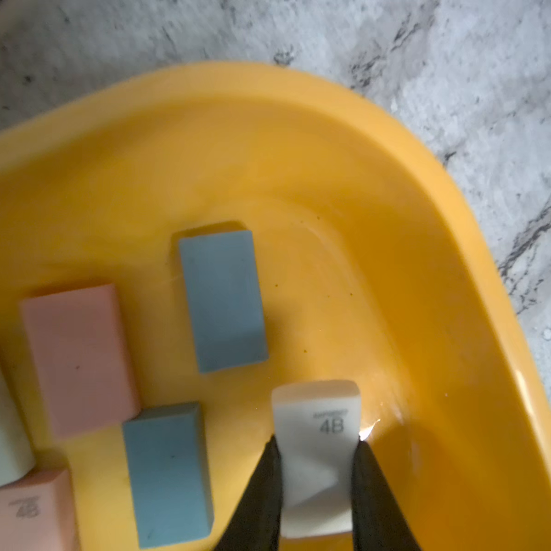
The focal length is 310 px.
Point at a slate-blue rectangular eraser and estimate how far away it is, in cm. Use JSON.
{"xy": [217, 257], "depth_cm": 10.0}
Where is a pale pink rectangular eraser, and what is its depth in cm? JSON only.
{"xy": [74, 320], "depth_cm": 9.5}
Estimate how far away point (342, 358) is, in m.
0.12
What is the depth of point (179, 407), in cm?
10.8
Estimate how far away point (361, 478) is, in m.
0.07
